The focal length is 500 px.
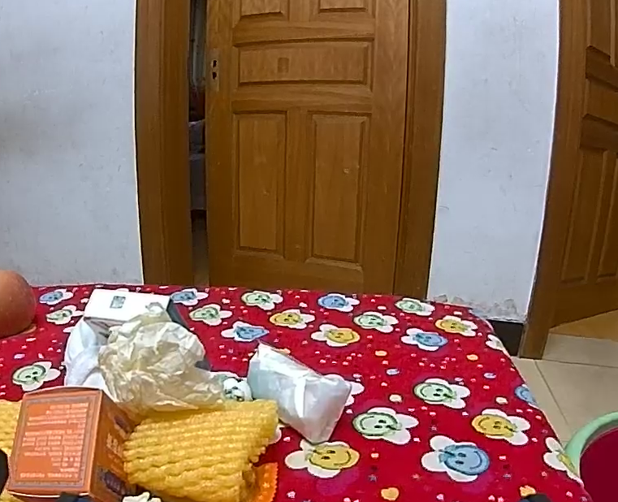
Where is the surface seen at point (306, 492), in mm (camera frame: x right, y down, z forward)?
(-1, 115, 220)

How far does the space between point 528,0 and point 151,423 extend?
1597 mm

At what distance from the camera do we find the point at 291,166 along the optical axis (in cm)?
186.6

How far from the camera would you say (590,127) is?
1687 millimetres

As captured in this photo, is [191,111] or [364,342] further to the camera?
[191,111]

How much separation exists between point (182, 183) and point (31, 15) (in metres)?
0.918

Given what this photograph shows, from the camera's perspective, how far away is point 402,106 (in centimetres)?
164.0

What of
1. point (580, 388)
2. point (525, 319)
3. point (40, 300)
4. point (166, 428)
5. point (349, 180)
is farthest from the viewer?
point (349, 180)

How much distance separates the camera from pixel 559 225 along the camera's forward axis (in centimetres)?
147.8

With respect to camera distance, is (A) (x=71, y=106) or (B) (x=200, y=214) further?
(B) (x=200, y=214)

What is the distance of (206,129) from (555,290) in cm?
143.5

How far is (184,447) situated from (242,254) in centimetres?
183.7

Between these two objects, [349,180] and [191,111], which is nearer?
[349,180]

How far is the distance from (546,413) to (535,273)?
18.70 inches

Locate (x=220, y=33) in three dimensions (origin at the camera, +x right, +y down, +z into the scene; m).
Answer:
(-0.338, -0.878, 1.833)

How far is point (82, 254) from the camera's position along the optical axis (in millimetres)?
1736

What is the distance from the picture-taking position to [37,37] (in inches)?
60.18

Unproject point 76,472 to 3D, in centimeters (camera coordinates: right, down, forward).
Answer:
(-9.1, 8.2, 16.4)

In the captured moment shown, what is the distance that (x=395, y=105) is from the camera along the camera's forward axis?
5.418ft

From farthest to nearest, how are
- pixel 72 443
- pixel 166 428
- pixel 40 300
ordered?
pixel 40 300 → pixel 166 428 → pixel 72 443

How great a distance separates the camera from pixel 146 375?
0.674 ft

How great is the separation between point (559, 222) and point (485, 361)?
130.7cm

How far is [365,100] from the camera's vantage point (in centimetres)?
169.9
